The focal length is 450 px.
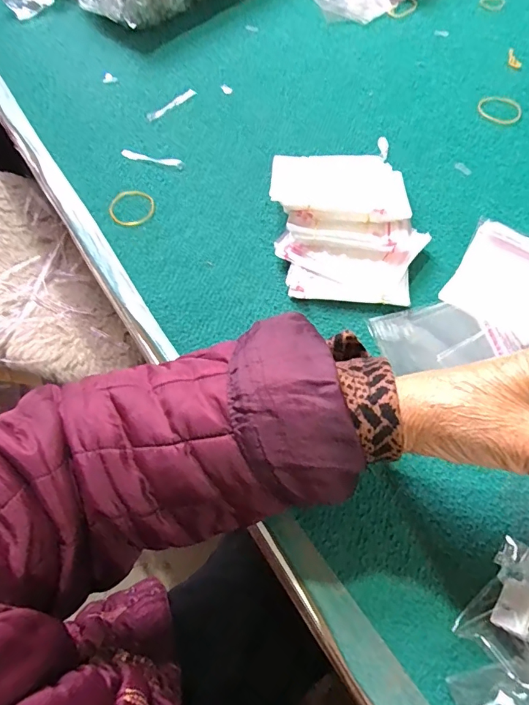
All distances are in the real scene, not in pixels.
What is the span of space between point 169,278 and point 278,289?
0.305 ft

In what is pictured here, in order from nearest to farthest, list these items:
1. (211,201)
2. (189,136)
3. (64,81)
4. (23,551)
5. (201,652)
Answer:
(23,551) → (201,652) → (211,201) → (189,136) → (64,81)

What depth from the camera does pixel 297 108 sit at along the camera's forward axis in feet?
1.614

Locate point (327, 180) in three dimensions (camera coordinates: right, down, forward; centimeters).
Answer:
(5.4, -14.8, 38.7)

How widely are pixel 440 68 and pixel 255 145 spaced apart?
0.246 m

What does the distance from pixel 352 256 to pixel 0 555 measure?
0.304m

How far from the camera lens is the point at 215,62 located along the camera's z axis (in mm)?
532

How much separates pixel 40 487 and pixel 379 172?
1.190 feet

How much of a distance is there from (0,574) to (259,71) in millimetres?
547

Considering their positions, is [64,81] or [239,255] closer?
[239,255]

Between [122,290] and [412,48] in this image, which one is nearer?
[122,290]

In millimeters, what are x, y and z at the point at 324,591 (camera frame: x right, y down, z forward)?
(35, 139, 262)

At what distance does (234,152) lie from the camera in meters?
0.458

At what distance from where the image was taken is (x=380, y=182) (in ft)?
1.296

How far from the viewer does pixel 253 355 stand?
0.808 ft

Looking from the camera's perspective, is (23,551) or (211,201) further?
(211,201)

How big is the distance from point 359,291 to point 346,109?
253 mm

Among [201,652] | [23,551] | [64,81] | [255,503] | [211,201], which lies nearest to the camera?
[23,551]

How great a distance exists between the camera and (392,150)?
44.8cm

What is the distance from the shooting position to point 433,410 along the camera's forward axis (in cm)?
20.8

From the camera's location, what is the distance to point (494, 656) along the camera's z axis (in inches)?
9.42

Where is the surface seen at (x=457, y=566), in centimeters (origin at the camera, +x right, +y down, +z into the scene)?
(11.3, 12.6, 26.5)

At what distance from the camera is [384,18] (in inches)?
22.69
